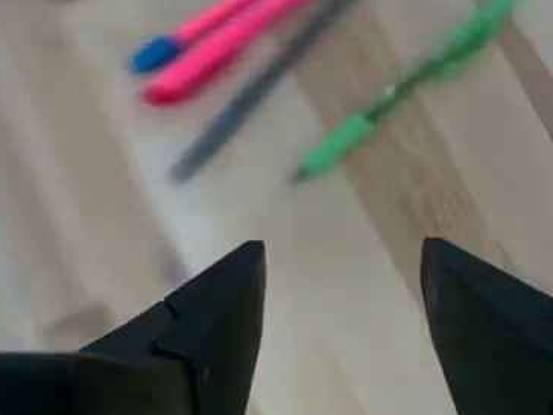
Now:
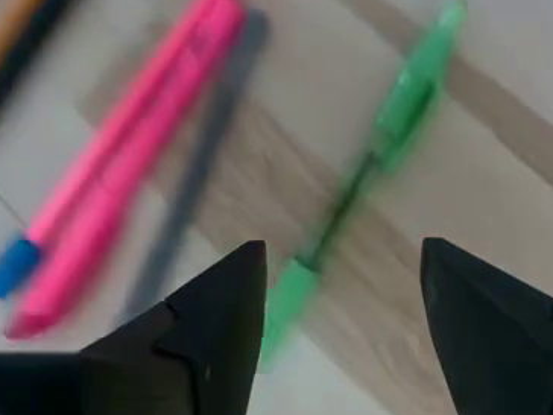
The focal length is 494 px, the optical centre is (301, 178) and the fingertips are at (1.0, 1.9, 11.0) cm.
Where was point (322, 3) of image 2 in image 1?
out of view
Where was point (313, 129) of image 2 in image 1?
[399, 33]
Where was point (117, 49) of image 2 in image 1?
out of view
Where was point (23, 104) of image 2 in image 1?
out of view
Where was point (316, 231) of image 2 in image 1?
[376, 103]
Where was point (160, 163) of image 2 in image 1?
[284, 20]
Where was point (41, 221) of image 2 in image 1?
[187, 29]
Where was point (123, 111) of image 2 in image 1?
out of view
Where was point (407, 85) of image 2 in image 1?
[472, 25]
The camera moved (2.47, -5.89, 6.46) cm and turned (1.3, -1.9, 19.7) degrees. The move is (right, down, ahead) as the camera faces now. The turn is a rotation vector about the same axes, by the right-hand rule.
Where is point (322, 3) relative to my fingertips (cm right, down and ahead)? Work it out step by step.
Same point in image 1: out of view, so can't triangulate
Depth ≈ 16.6 cm
Right of the camera = (x - centre x) × depth / focal length = (322 - 301) × 16.6 / 494 = 0.7 cm
Down from the camera = (y - centre y) × depth / focal length = (3 - 178) × 16.6 / 494 = -5.9 cm
From the fingertips = (right, down, depth) - fingertips = (0.7, -5.9, 16.6) - (1.0, 1.9, 11.0) = (-0.3, -7.8, 5.6) cm
Between the fingers? no
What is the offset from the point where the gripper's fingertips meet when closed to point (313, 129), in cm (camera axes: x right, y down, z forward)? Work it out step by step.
Same point in image 1: (399, 33)
Lens distortion: small
Corrected for the turn = (399, 33) rotated by (-1.3, 1.9, -19.7) degrees = (362, 17)
Disparity in y = 17 - 129 = -112 px
Pixels from centre = 17 - 178 = -161 px
Depth = (focal length × move down - pixels from centre × move ahead) / disparity = (494 × (-5.89) - (-161) × 6.46) / (-112) = (-2909.66 - (-1040.06)) / (-112) = -1869.6 / (-112) = 16.7 cm
Right of the camera = (x - centre x) × depth / focal length = (313 - 301) × 16.7 / 494 = 0.4 cm
Down from the camera = (y - centre y) × depth / focal length = (129 - 178) × 16.7 / 494 = -1.7 cm
From the fingertips = (right, down, depth) - fingertips = (0.4, -1.7, 16.7) - (1.0, 1.9, 11.0) = (-0.6, -3.6, 5.7) cm
Between the fingers? no
